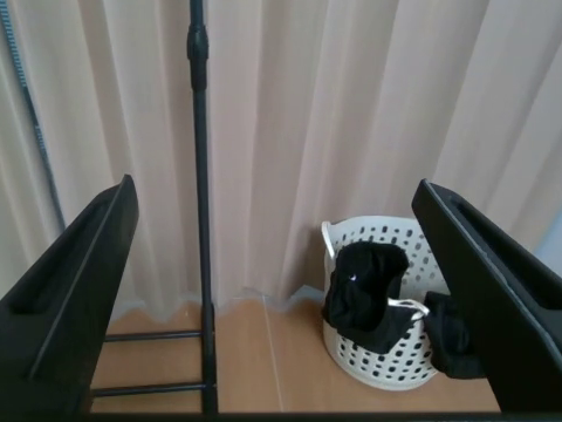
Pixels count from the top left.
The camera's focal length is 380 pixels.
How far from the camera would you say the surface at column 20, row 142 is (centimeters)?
It's about 77.5cm away.
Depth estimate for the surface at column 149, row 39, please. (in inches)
Maybe 30.0in.
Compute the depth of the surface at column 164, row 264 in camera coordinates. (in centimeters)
The camera is 106.5cm from the surface at column 164, row 264.
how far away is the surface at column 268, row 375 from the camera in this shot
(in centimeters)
Approximately 103.5cm.
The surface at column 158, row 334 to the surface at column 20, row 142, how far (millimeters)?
About 630mm apart.
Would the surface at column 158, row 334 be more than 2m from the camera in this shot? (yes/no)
No.
